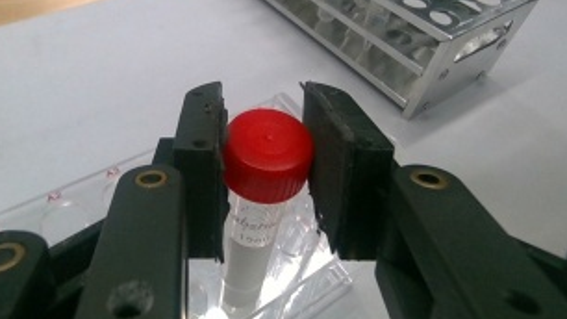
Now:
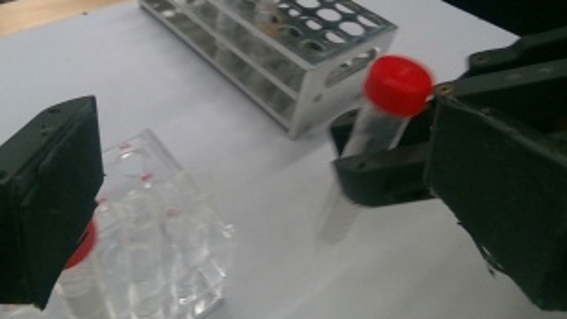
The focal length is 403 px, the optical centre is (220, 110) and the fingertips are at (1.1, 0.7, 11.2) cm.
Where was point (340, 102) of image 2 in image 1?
[461, 81]
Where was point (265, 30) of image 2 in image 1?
out of view
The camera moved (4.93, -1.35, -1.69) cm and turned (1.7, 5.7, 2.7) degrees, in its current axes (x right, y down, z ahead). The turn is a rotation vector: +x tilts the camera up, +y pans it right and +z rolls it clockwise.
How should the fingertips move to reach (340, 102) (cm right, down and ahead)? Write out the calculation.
In image 1: (461, 81)
Lens distortion: small
Corrected for the turn = (461, 81) rotated by (-1.7, -5.7, -2.7) degrees = (408, 84)
Parallax in x = 408 - 340 = 68 px
Pixels from centre = 408 - 220 = 188 px
Depth = (focal length × move right - pixels from centre × move ahead) / parallax = (403 × 4.93 - 188 × (-1.69)) / 68 = (1986.79 - (-317.72)) / 68 = 2304.51 / 68 = 33.9 cm
Right of the camera = (x - centre x) × depth / focal length = (340 - 220) × 33.9 / 403 = 10.1 cm
Down from the camera = (y - centre y) × depth / focal length = (102 - 110) × 33.9 / 403 = -0.7 cm
Offset = (right, down, depth) - fingertips = (10.1, -0.7, 33.9) - (1.1, 0.7, 11.2) = (9.0, -1.4, 22.7) cm
Between the fingers? no
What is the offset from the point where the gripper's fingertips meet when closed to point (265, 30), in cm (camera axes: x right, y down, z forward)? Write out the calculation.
In image 1: out of view, so can't triangulate
Estimated depth ≈ 29.9 cm
Right of the camera = (x - centre x) × depth / focal length = (265 - 220) × 29.9 / 403 = 3.3 cm
Down from the camera = (y - centre y) × depth / focal length = (30 - 110) × 29.9 / 403 = -5.9 cm
Offset = (right, down, depth) - fingertips = (3.3, -5.9, 29.9) - (1.1, 0.7, 11.2) = (2.2, -6.6, 18.7) cm
Between the fingers? no
